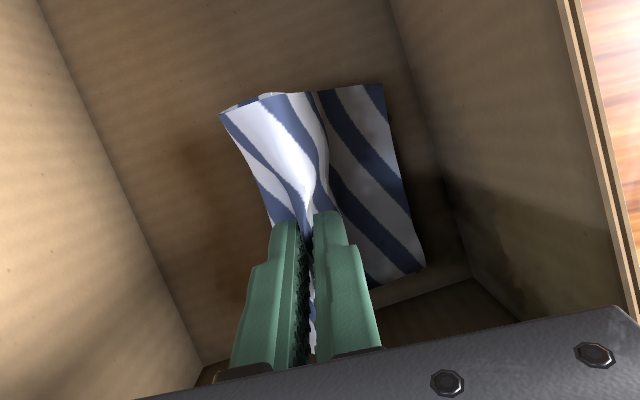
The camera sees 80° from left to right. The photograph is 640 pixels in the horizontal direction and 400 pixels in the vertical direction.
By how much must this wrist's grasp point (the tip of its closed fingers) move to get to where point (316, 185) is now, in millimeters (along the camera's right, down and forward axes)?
(2, -21, 1)

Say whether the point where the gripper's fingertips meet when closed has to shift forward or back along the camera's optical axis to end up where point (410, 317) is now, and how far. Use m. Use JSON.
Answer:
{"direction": "forward", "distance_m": 0.041}

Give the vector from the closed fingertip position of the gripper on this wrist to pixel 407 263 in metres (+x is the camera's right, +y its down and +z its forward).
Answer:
(0.047, 0.017, 0.037)

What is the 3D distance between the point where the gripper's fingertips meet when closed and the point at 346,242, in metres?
0.025

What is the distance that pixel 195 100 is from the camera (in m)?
0.194

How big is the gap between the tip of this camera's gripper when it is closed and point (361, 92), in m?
0.079

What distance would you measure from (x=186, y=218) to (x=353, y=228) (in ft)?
0.295

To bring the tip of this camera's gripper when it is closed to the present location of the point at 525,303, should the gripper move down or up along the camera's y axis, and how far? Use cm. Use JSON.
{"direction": "down", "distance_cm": 2.6}

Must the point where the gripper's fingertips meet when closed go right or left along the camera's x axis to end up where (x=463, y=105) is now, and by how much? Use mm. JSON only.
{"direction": "right", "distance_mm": 56}

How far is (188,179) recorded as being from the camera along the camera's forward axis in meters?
0.201

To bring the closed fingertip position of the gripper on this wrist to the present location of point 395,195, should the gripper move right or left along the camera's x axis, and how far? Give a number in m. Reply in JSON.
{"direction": "right", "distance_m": 0.042}

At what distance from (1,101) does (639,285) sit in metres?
0.210

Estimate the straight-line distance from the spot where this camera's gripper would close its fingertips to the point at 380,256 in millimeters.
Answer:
54

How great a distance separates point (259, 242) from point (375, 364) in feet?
0.498

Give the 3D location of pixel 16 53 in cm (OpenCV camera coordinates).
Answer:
(-12.7, -6.1, 15.9)

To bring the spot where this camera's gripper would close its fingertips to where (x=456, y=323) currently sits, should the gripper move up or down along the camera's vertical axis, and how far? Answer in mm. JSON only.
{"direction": "down", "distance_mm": 42}

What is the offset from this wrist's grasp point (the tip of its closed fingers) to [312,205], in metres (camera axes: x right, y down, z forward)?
(0.001, -0.013, -0.001)

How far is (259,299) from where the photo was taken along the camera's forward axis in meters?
0.105

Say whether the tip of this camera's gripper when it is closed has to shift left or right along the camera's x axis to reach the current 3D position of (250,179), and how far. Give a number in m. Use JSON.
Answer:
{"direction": "left", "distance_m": 0.033}

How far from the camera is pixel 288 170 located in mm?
130
